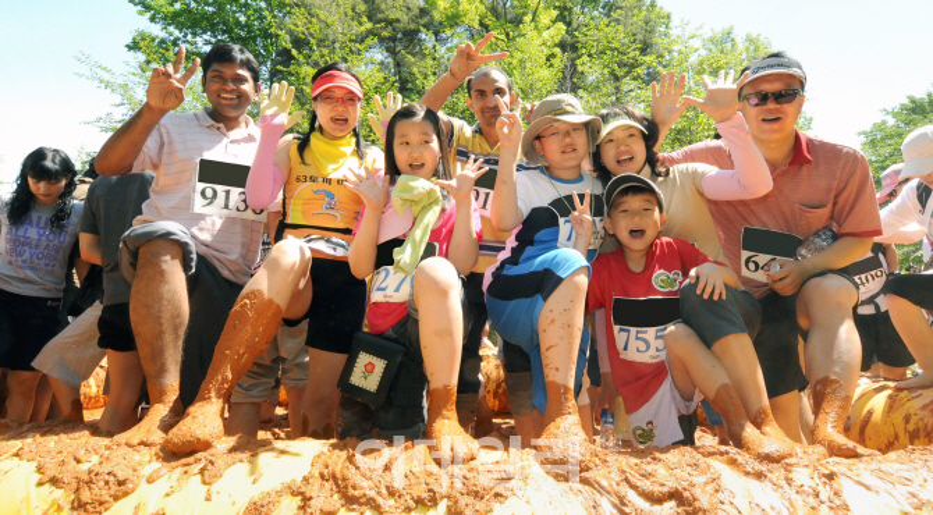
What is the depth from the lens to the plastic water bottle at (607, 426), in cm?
327.0
